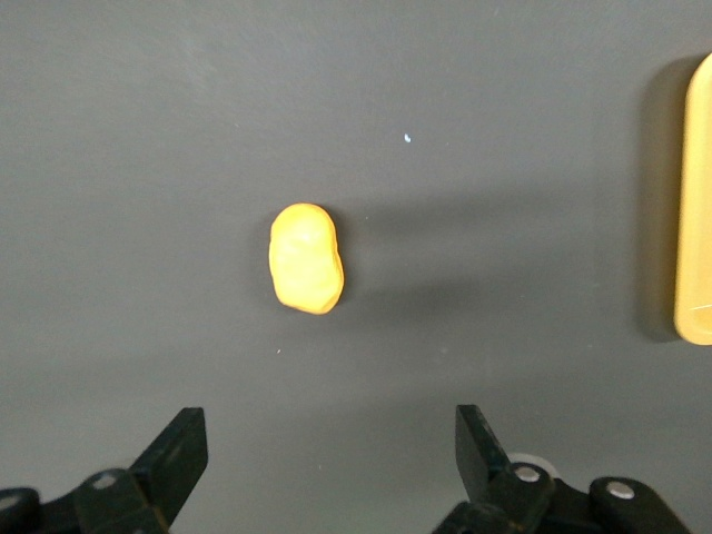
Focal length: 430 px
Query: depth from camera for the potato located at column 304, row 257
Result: About 337mm.
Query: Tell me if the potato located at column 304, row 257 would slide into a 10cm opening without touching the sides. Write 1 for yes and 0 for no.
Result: 1
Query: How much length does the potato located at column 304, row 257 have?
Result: I'd guess 91mm.
